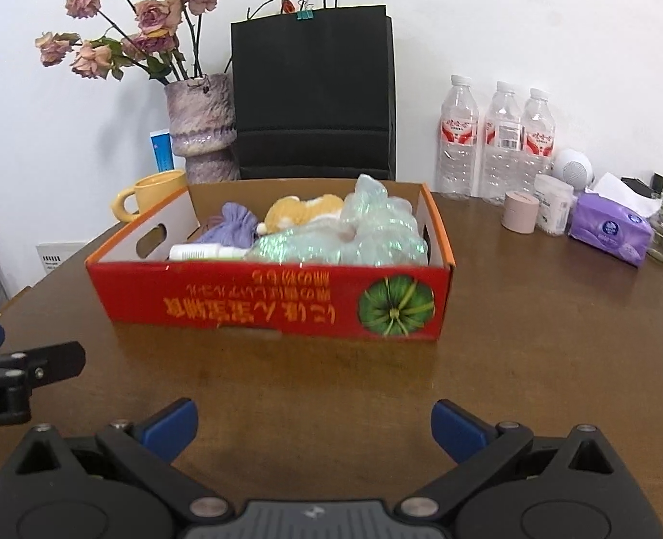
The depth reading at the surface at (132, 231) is 36.1 cm.
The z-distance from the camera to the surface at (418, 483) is 17.5 cm.
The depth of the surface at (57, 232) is 95.7 cm.
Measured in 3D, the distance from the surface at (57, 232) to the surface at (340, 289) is 117.3 cm.
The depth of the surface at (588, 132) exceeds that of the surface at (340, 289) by 25.0 cm.
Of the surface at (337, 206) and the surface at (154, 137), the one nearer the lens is the surface at (337, 206).
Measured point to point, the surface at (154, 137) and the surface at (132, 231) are 36.8 cm apart.
